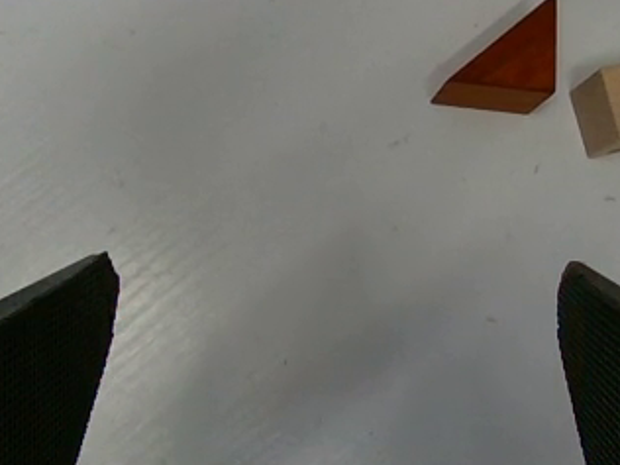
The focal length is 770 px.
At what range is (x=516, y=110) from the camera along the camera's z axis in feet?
0.995

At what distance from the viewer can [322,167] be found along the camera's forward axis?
0.296 m

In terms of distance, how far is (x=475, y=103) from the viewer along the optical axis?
297 mm

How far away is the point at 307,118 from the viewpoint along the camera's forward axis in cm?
29.8

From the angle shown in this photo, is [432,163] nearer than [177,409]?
No

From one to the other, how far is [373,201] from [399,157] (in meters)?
0.020

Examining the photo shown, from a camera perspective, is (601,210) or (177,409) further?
(601,210)

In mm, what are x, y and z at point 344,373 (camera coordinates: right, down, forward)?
(13, 52, 286)

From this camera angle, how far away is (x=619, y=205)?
0.306 metres

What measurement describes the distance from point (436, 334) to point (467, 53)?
11.4 cm

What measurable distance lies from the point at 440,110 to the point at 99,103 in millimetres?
132

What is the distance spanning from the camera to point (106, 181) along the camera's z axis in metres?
0.287

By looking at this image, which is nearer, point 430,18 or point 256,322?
point 256,322

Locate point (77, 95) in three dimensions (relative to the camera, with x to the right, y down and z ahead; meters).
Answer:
(-0.087, -0.052, 0.291)

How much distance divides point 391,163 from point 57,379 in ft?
0.630

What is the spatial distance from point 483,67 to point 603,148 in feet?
0.197

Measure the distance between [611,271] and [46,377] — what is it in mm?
240

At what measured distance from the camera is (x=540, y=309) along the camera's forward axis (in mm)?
296

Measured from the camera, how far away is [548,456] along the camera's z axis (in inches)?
11.36

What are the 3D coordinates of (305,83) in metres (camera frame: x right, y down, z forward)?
(-0.002, -0.059, 0.300)

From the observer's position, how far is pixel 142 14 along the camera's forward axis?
0.976 ft
